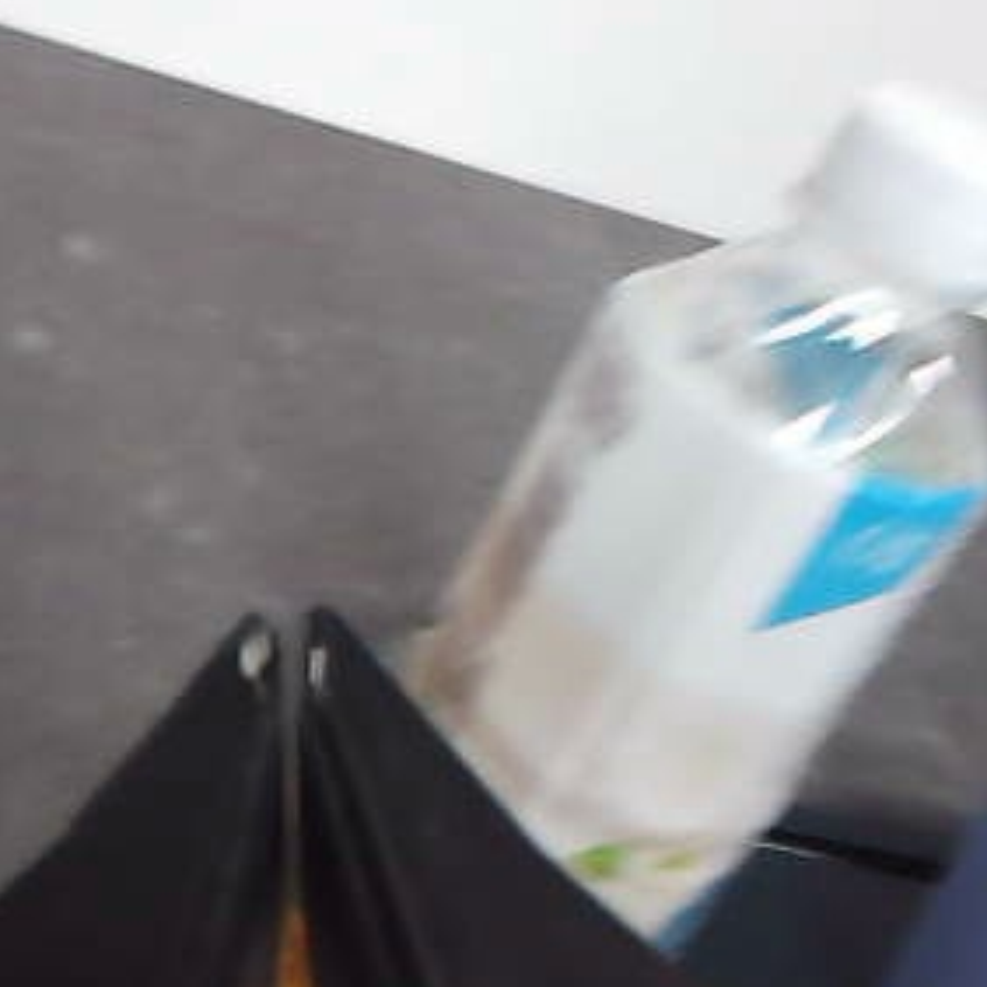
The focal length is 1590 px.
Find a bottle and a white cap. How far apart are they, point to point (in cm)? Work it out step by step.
Bottle: pixel (761, 460), depth ~ 22.0 cm
White cap: pixel (932, 190), depth ~ 21.8 cm
Difference in the image plane ~ 4.3 cm
Depth difference = 22.0 - 21.8 = 0.2 cm
Straight-line distance = sqrt(difference in the image plane**2 + depth difference**2) = sqrt(4.3**2 + 0.2**2) = 4.3 cm
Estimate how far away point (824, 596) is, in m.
0.226
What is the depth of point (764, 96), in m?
0.787
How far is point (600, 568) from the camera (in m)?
0.236
